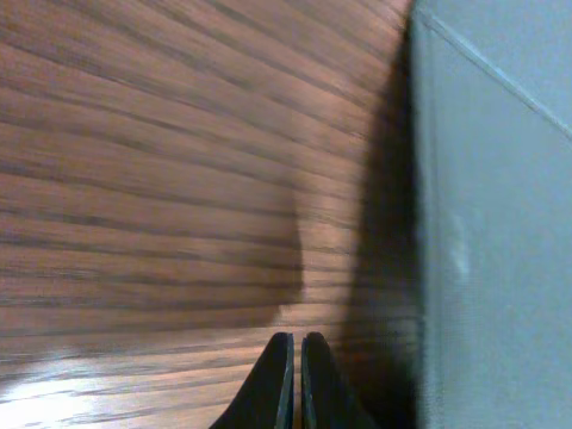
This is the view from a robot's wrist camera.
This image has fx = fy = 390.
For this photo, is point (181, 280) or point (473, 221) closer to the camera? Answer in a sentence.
Looking at point (181, 280) and point (473, 221), what sits nearer the lens is point (181, 280).
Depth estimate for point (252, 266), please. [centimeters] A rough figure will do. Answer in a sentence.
Along the camera's viewing axis, point (252, 266) is 10 cm out.
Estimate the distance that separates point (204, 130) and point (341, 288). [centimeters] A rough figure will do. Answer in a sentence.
A straight line from point (204, 130) to point (341, 288) would be 7 cm long.
